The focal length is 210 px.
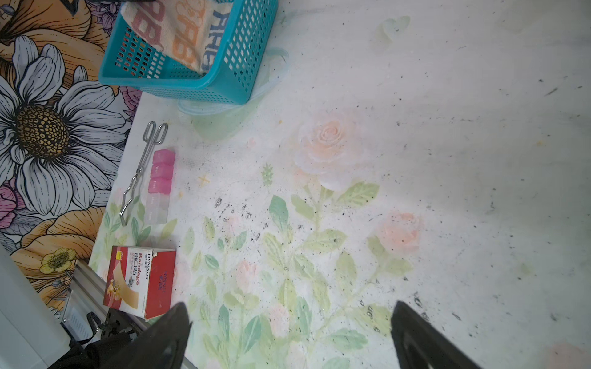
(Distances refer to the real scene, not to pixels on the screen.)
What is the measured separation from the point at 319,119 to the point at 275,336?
292mm

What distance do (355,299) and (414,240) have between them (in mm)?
94

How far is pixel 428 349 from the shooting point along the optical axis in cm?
6.8

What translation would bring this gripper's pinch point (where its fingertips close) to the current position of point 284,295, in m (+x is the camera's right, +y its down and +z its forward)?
(-0.007, 0.079, 0.191)

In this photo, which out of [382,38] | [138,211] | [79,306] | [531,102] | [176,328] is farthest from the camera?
[79,306]

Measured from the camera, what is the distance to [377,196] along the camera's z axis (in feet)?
0.835

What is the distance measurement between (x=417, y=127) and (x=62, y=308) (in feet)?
2.855

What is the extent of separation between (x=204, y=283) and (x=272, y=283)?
132 mm

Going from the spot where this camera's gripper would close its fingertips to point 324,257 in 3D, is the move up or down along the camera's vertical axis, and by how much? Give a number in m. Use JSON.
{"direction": "down", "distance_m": 0.026}

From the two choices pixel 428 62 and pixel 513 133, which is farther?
pixel 428 62

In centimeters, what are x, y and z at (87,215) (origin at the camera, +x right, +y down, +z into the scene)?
(-53.0, 5.0, 54.0)

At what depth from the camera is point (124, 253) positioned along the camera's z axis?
15.23 inches

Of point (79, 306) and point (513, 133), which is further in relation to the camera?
point (79, 306)

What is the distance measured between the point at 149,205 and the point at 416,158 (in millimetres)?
461

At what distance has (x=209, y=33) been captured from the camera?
16.37 inches

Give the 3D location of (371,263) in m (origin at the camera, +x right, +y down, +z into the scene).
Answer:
(0.096, 0.077, 0.246)

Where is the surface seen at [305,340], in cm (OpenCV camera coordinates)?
(1.9, 17.4, 26.4)

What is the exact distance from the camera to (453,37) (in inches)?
9.73

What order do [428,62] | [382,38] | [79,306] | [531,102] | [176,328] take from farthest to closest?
[79,306] > [382,38] > [428,62] > [531,102] > [176,328]

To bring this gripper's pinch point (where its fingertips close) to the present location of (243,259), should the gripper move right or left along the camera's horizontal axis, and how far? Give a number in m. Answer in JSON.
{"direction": "left", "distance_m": 0.071}

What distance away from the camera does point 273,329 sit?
285 mm

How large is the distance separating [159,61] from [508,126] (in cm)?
64.0

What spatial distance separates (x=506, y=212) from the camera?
0.202 metres

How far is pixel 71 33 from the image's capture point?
453mm

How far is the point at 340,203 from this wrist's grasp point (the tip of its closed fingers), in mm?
194

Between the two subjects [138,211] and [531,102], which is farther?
[138,211]

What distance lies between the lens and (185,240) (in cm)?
38.4
